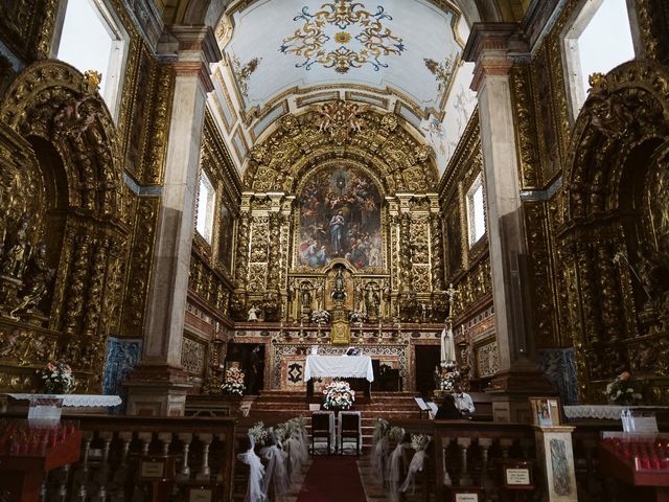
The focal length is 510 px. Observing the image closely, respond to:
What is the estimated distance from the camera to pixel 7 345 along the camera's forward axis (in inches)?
245

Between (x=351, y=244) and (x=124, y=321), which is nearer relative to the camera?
(x=124, y=321)

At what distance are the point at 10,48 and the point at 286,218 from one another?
43.9 ft

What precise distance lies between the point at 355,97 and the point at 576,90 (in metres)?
12.1

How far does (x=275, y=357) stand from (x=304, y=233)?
485cm

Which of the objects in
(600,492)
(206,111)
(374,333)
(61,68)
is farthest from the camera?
(374,333)

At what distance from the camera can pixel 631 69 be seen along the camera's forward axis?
20.7ft

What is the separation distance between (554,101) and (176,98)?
7146 mm

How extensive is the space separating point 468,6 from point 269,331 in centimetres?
1141

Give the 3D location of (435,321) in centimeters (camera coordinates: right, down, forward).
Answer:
(350, 245, 1777)

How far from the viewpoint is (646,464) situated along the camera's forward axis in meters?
3.98

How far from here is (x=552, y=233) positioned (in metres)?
8.88

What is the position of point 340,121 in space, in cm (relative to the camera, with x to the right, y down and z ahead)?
(22, -501, 1988)

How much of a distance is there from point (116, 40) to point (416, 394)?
10876mm

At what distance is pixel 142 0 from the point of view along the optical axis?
9641mm

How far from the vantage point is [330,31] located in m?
16.2

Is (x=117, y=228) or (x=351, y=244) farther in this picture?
(x=351, y=244)

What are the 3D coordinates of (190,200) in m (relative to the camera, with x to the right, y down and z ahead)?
(-2.76, -0.97, 9.83)

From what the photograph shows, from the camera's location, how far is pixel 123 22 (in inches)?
363

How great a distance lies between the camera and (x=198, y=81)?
10.3 meters

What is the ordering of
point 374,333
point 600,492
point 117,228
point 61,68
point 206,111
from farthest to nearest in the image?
point 374,333 > point 206,111 > point 117,228 > point 61,68 > point 600,492

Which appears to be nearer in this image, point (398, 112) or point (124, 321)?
point (124, 321)

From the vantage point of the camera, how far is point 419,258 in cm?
1872
